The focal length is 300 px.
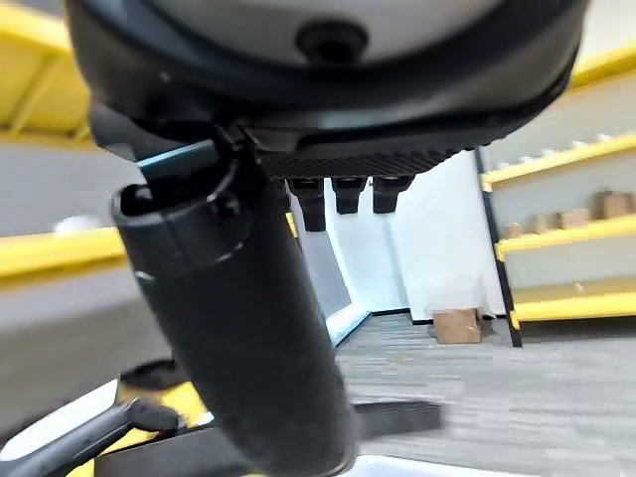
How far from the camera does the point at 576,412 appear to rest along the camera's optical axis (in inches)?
41.55

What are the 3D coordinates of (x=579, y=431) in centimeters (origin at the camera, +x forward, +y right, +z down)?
(97.4, 85.5, 59.9)

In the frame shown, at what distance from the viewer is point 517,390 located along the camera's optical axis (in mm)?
1276

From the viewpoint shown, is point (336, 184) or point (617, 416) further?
point (617, 416)

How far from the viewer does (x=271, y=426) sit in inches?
2.99

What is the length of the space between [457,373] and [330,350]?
1718mm

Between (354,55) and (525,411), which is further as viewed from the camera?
(525,411)

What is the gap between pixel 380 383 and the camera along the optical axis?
5.394 ft

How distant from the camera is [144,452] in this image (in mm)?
174

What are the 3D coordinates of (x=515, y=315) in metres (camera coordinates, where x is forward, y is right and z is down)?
(1.556, 1.015, 0.345)

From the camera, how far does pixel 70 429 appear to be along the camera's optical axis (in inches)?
7.23

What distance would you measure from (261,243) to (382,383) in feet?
5.819

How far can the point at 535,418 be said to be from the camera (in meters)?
1.093

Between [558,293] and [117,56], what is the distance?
6.932ft

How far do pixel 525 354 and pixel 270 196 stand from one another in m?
1.873

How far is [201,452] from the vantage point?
0.167 meters

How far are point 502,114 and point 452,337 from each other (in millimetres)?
2010

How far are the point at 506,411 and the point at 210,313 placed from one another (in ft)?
4.833

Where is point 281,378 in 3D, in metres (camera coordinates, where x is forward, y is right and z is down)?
(0.071, -0.009, 0.031)

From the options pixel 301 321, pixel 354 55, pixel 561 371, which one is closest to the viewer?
pixel 354 55

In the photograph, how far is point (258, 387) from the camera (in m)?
0.071

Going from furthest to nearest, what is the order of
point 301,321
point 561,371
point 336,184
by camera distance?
point 561,371, point 336,184, point 301,321
